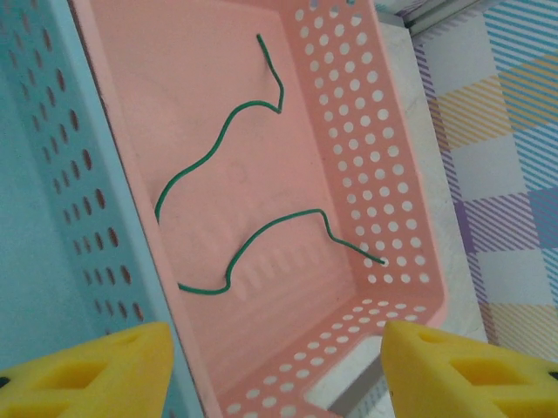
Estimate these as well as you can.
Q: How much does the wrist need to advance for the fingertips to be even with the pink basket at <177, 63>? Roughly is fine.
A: The approach-axis offset between the TCP and the pink basket at <177, 63> is 18 cm.
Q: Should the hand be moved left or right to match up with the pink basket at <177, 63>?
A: The pink basket at <177, 63> is positioned to the gripper's left.
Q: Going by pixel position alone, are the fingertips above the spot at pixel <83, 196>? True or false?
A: False.
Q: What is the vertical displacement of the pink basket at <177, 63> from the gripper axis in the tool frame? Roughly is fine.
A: For the arm to point straight at the pink basket at <177, 63>, its up/down shift in the gripper's own frame is 6 cm up.
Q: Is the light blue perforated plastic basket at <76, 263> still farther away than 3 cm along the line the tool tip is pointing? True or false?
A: true
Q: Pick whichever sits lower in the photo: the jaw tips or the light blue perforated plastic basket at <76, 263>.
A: In the photo, the jaw tips appear lower than the light blue perforated plastic basket at <76, 263>.
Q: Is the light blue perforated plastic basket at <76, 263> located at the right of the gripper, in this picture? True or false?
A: false
